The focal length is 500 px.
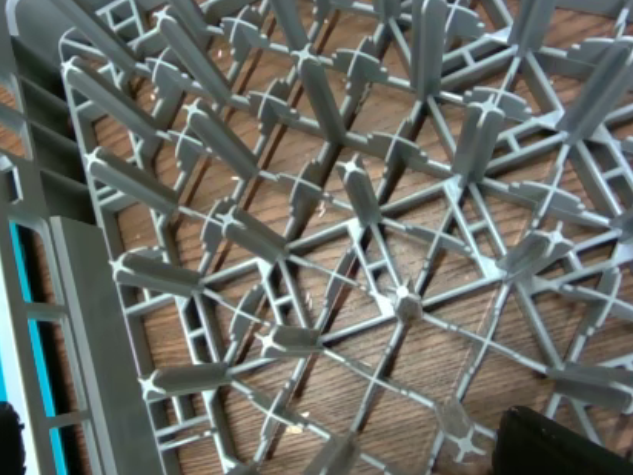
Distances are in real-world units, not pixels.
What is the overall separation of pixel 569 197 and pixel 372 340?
0.11 m

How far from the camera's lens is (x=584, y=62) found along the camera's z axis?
26.0 centimetres

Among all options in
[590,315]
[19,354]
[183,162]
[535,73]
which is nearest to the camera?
[19,354]

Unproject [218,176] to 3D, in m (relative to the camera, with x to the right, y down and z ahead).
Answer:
(-0.061, -0.038, 0.304)

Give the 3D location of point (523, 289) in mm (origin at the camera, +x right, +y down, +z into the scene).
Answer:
(95, 24, 244)

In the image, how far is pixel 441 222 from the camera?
0.858 feet

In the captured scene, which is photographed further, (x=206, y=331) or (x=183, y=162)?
(x=183, y=162)

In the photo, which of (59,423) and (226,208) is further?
(226,208)

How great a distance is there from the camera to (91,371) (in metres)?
0.23

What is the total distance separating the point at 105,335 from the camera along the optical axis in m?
0.25

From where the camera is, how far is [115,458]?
0.22 meters

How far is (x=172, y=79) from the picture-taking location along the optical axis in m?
0.30

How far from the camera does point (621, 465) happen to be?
7.4 cm

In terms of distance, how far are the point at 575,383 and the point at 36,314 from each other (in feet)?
0.77

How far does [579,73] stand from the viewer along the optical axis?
26.6 centimetres

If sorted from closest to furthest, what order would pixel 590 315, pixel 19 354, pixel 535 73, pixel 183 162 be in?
1. pixel 19 354
2. pixel 590 315
3. pixel 535 73
4. pixel 183 162

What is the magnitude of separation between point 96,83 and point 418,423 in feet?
0.77

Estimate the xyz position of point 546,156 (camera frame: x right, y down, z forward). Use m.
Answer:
(0.112, -0.040, 0.261)

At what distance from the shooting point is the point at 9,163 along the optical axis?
0.785 ft

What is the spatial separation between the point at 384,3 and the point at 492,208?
123 millimetres

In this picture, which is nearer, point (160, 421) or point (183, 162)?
point (160, 421)

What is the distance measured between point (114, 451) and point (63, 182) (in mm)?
155

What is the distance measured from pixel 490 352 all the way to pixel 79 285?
0.689 ft
